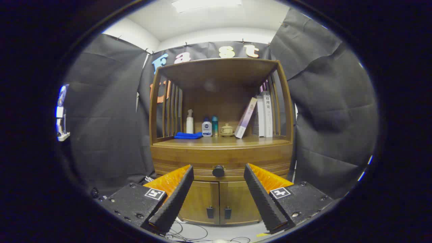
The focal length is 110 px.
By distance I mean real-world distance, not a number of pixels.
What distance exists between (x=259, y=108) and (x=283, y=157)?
0.315 m

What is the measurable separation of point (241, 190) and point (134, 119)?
49.03 inches

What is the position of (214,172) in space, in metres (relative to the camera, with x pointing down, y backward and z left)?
(0.179, -0.309, 0.014)

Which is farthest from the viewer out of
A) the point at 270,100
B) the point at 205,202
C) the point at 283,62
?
the point at 283,62

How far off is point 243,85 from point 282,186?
27.60 inches

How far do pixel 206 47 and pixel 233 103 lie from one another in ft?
3.560

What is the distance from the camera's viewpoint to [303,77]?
651 mm

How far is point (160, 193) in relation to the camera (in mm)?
58

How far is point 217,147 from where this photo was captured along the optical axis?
36.3 centimetres

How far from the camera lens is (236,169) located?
13.37 inches

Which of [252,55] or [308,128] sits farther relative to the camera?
[252,55]

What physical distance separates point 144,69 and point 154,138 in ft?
4.288

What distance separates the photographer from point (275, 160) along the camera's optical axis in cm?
33.1

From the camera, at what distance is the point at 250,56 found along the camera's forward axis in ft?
3.356

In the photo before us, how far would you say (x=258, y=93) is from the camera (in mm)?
697

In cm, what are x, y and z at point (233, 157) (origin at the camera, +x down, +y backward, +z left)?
(12.9, -34.3, -5.0)

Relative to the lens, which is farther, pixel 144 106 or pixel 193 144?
pixel 144 106

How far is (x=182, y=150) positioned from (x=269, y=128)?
1.376 ft

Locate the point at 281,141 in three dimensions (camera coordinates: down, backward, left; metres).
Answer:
(0.080, -0.368, -0.240)

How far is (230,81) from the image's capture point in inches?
23.74

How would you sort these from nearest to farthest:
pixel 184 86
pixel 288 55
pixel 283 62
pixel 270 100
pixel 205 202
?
pixel 205 202, pixel 270 100, pixel 184 86, pixel 288 55, pixel 283 62

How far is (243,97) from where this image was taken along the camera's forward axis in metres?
0.708

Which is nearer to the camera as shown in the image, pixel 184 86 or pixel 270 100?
pixel 270 100
